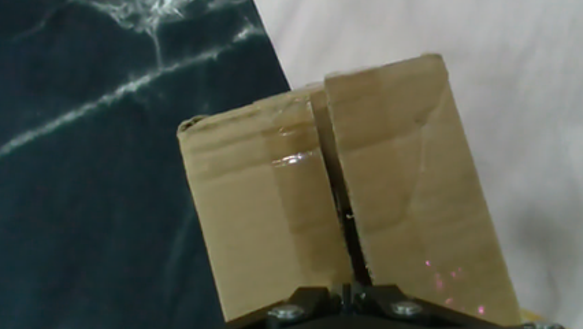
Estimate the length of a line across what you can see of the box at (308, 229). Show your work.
True size: about 10.9 cm
Edges: (210, 256), (479, 184)
Size in the image = sqrt((479 - 210)^2 + (256 - 184)^2) = 278 px
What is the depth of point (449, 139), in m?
0.24
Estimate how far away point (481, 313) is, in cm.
23.1
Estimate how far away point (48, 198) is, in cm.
39.2
